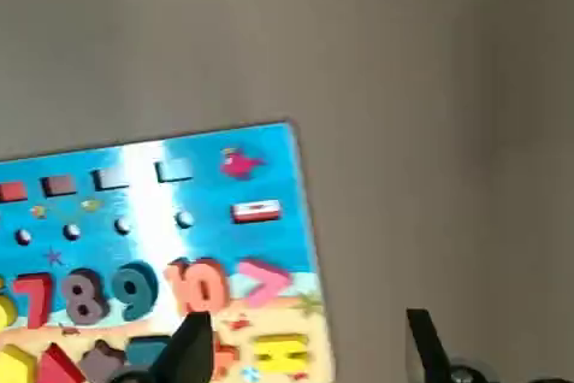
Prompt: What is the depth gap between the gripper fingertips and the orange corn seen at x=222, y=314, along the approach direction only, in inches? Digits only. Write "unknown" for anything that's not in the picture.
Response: unknown

Prompt: Where in the image do you see the board, and how far from the camera (in inches)? Write "unknown" for anything that's not in the picture.
Response: x=266, y=152, 11.2 inches

